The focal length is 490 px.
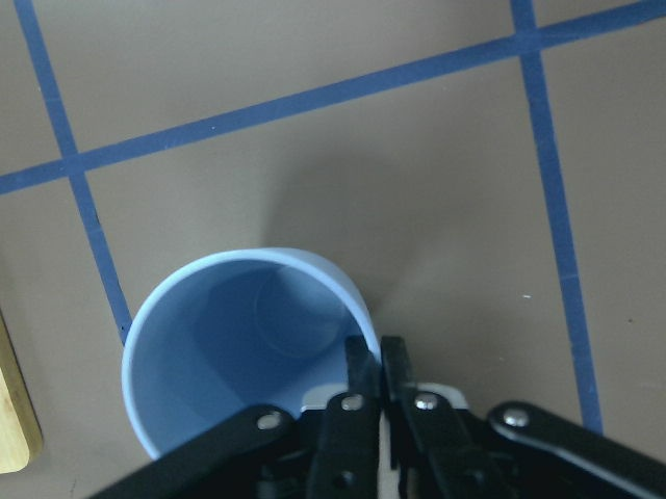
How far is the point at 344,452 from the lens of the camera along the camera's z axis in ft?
0.293

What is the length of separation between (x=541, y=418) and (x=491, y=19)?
0.191 meters

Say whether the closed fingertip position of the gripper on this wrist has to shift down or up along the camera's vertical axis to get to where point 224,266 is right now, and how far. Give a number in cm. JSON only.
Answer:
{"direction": "up", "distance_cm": 3.2}

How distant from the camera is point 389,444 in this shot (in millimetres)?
134

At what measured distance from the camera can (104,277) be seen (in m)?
0.272

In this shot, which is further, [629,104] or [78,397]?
[78,397]

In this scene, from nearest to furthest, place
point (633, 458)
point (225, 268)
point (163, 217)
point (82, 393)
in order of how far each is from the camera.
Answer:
point (633, 458)
point (225, 268)
point (163, 217)
point (82, 393)

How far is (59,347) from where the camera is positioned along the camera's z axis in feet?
0.930

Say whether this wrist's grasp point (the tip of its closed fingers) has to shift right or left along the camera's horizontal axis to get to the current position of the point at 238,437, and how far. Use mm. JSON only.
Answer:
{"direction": "left", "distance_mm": 33}

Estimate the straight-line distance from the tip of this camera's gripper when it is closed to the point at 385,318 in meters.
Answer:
0.103

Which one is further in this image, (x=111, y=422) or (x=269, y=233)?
(x=111, y=422)

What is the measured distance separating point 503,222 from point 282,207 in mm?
113

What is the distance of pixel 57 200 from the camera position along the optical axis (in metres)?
0.265

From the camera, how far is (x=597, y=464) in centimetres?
9.0

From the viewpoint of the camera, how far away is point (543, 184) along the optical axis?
24.0 cm

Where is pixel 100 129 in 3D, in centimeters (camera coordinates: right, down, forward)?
(-12.7, -6.2, 25.5)

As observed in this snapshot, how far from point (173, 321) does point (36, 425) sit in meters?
0.192

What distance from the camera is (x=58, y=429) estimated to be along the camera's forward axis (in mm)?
295

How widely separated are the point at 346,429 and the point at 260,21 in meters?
0.205

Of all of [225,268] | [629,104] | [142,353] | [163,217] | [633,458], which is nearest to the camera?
[633,458]

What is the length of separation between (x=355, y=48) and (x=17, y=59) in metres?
0.177

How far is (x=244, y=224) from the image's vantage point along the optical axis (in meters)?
0.258

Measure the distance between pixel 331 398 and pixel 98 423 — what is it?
24.0 centimetres

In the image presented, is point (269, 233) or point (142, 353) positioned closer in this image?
point (142, 353)

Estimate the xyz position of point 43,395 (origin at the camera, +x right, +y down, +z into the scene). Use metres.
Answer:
(-0.179, 0.089, 0.291)

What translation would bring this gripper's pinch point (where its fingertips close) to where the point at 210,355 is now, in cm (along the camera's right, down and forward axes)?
(-6.5, 0.5, 4.1)

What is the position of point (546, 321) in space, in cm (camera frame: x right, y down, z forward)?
(10.7, 3.9, 25.4)
